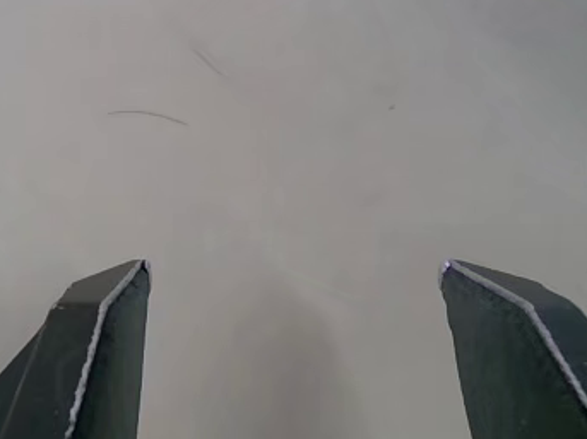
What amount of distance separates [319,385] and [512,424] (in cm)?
6.1

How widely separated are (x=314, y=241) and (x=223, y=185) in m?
0.025

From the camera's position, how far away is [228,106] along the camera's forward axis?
17.5 centimetres

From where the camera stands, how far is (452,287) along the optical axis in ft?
0.323

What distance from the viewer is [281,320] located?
140 millimetres

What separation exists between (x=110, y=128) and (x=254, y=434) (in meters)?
0.081

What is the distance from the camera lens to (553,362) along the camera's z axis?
0.069 metres

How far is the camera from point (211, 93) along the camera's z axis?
176mm

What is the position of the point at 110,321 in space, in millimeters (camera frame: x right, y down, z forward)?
(-20, 11, 72)

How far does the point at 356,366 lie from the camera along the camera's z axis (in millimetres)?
138

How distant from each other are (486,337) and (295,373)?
5.6 cm

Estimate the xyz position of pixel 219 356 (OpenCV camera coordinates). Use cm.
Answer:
(-1.5, 2.7, 13.1)

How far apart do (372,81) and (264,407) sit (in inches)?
4.14

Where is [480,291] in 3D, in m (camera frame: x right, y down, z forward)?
(0.024, 0.009, 0.087)

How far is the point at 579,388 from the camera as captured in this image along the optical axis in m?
0.066

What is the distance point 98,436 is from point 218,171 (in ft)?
0.335

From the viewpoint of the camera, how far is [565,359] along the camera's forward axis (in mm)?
69

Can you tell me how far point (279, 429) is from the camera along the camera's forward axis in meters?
0.125
